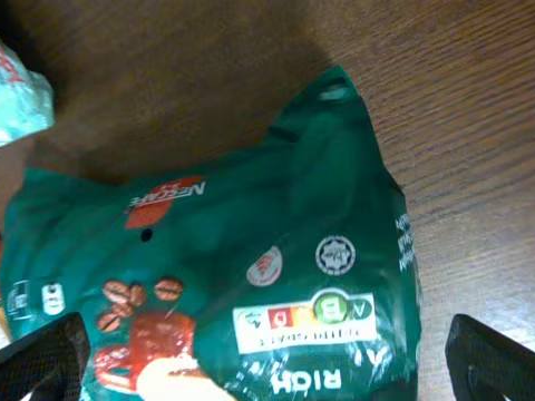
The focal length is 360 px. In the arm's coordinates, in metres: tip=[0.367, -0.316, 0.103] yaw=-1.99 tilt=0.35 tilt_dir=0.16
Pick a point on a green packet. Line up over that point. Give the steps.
Green packet: pixel (229, 265)
Spot straight below the gripper: (283, 294)
Error right in the image ≈ -0.022 m
Error up in the image ≈ 0.005 m
Image right, in the arm's axes = (cos(yaw), sin(yaw)) = (cos(-1.99), sin(-1.99)) = (-0.407, -0.913)
Image up, in the arm's axes = (-sin(yaw), cos(yaw)) = (0.913, -0.407)
Move = error right × image right + error up × image up = -0.022 × (-0.407, -0.913) + 0.005 × (0.913, -0.407) = (0.014, 0.018) m
Goal = tip + move = (0.367, -0.316) + (0.014, 0.018) = (0.381, -0.298) m
Length of the move = √(0.014² + 0.018²) = 0.023 m
Lined up already (within 0.02 m)? 0.023 ≥ 0.02, so no
